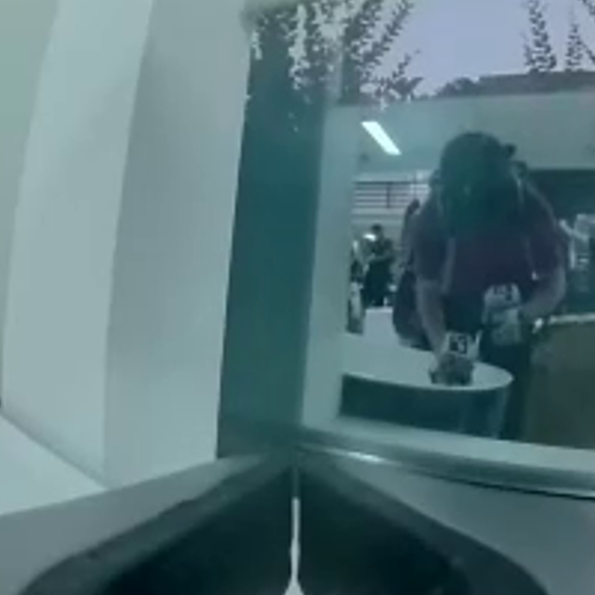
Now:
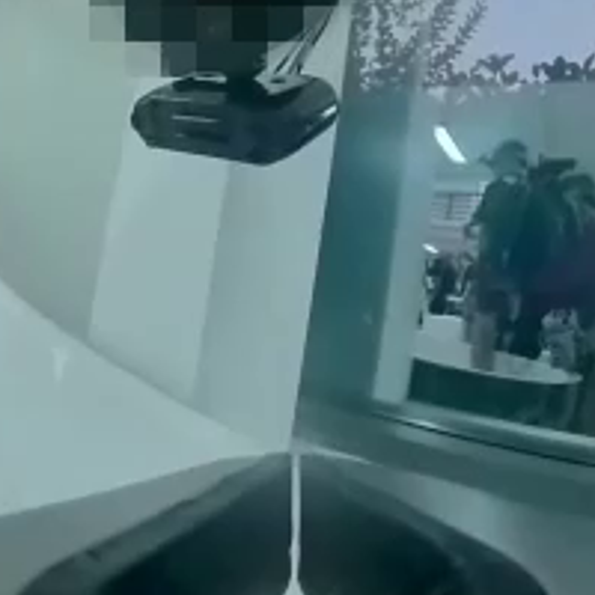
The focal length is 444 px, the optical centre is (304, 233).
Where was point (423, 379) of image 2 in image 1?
[354, 396]
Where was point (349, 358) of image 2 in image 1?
[271, 385]
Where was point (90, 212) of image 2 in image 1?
[3, 255]
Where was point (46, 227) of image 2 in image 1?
out of view
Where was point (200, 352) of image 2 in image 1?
[103, 422]
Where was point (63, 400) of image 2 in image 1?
out of view
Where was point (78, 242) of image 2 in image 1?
out of view
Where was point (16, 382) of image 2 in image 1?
out of view
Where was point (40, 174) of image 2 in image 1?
out of view
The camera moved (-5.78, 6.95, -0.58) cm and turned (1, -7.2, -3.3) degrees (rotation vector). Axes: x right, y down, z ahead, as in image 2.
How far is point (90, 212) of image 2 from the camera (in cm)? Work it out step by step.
In image 1: (3, 255)
Lens distortion: too large to triangulate
Depth ≈ 87.0 cm
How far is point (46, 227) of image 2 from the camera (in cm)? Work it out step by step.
In image 1: out of view, so can't triangulate
Depth ≈ 96.4 cm
